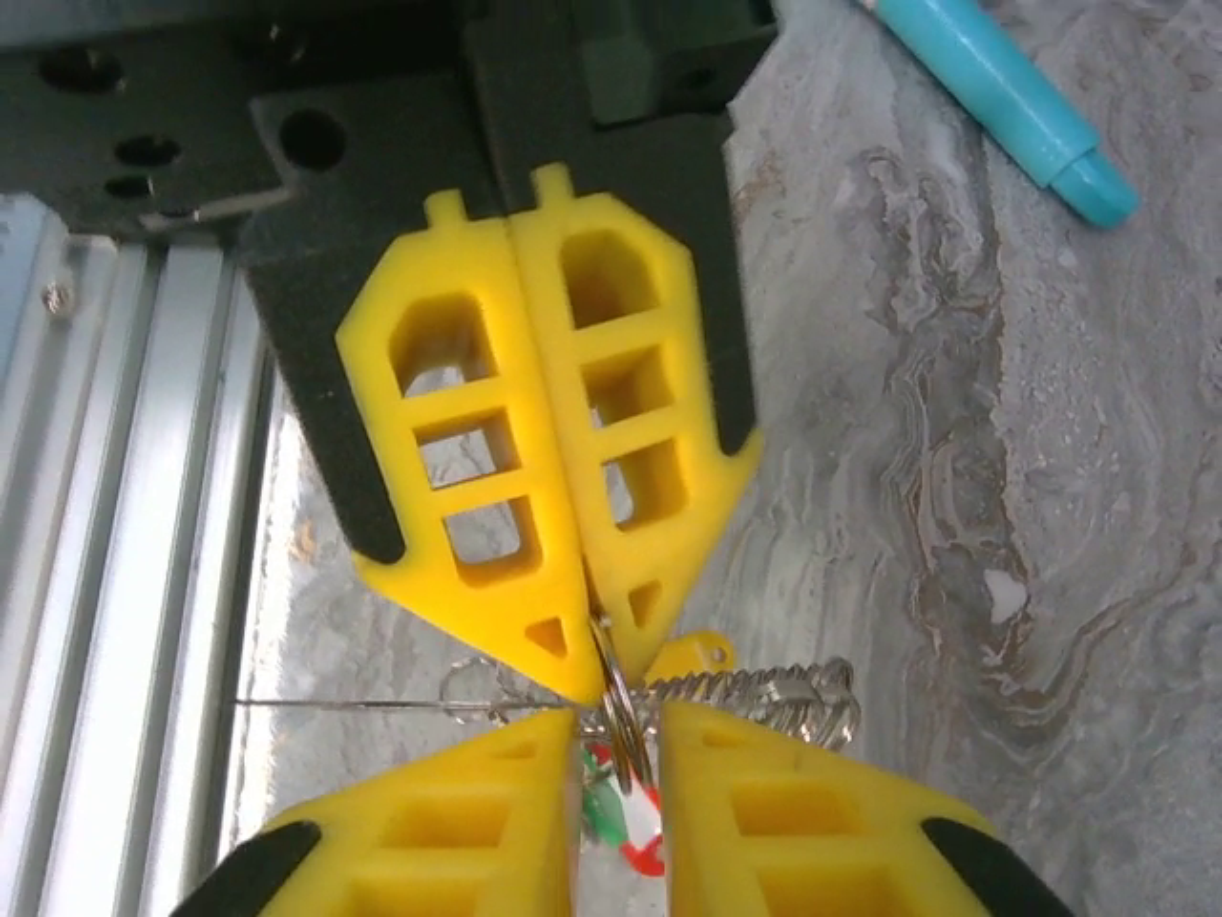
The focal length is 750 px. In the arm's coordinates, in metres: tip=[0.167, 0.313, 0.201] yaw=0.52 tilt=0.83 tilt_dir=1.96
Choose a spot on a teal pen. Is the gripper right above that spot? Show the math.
Teal pen: pixel (951, 37)
Where the gripper would land: (619, 742)
Gap right in the picture ≈ 0.190 m
Gap up in the picture ≈ 0.327 m
Picture right, in the arm's axes = (cos(yaw), sin(yaw)) = (cos(0.52), sin(0.52)) = (0.868, 0.497)
Picture up, in the arm's axes = (-sin(yaw), cos(yaw)) = (-0.497, 0.868)
Move = gap right × picture right + gap up × picture up = 0.190 × (0.868, 0.497) + 0.327 × (-0.497, 0.868) = (0.002, 0.378) m
Target = tip + move = (0.167, 0.313) + (0.002, 0.378) = (0.169, 0.691) m
Length of the move = √(0.002² + 0.378²) = 0.378 m
Lined up (within 0.02 m)? 0.378 ≥ 0.02, so no
